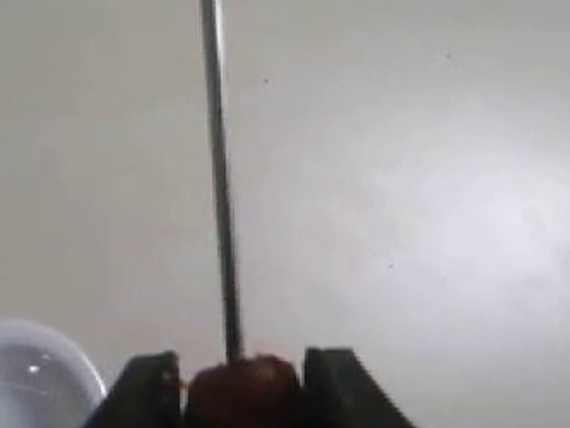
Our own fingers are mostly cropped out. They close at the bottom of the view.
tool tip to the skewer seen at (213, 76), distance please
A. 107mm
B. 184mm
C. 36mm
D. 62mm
B
